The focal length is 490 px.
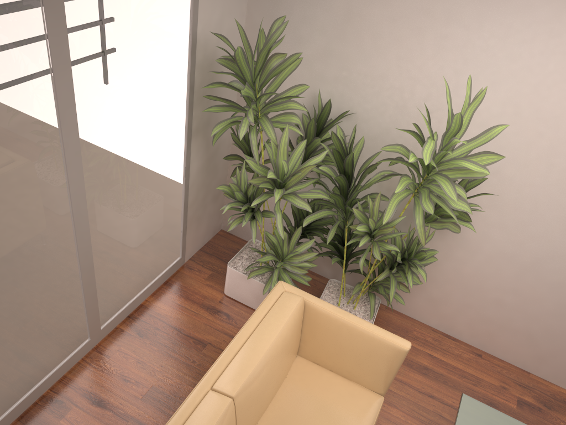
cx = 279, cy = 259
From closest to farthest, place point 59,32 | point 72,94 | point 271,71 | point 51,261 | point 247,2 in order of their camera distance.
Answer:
point 59,32, point 72,94, point 51,261, point 271,71, point 247,2

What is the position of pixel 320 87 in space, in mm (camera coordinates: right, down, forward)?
(284, -1177, 3338)

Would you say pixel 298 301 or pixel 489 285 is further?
pixel 489 285

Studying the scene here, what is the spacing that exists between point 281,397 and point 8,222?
168 centimetres

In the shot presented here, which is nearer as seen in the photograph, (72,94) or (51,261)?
(72,94)

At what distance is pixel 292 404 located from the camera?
278cm

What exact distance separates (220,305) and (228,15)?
2.04 metres

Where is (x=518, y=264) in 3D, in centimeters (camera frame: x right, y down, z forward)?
(166, 3, 338)

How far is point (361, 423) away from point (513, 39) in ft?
7.52

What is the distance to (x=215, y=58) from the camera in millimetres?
3191

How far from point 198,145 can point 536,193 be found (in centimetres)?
227

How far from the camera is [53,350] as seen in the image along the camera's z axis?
291 centimetres

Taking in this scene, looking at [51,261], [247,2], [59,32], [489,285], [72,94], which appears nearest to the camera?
[59,32]

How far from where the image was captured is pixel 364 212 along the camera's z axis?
290 centimetres

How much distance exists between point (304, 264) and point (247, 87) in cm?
119

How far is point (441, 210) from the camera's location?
294cm

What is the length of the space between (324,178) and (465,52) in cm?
129

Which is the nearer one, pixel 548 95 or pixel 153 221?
pixel 548 95

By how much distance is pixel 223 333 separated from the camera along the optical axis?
3.60 meters

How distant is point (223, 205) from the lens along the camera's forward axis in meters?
4.31

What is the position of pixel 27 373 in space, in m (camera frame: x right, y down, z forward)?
(-1.43, 0.65, 2.78)

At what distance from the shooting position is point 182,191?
3.53 meters

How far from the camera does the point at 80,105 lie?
7.51ft
